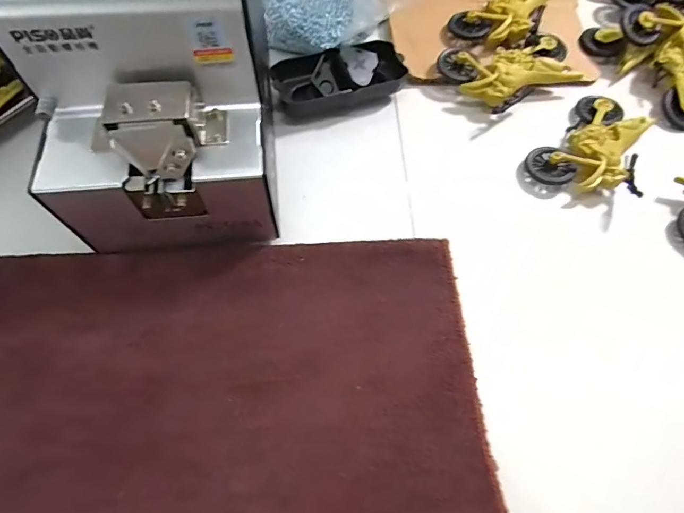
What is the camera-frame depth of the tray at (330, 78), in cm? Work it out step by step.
Edges: (276, 91), (404, 64)
Physical size across the view ≈ 11.0 cm
Size in the image = √((404 - 276)² + (91 - 64)²) = 131 px
Focal length ≈ 410 px
Distance from the camera = focal length · physical size / size in the image = 410 · 11.0 / 131 = 34.4 cm
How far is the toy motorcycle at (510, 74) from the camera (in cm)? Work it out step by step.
Edges: (448, 57), (590, 81)
Physical size across the view ≈ 13.0 cm
Size in the image = √((590 - 448)² + (81 - 57)²) = 144 px
Distance from the camera = focal length · physical size / size in the image = 410 · 13.0 / 144 = 37.0 cm
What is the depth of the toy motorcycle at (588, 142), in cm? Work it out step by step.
Edges: (525, 158), (637, 158)
Physical size across the view ≈ 9.1 cm
Size in the image = 637 - 525 = 112 px
Distance from the camera = focal length · physical size / size in the image = 410 · 9.1 / 112 = 33.3 cm
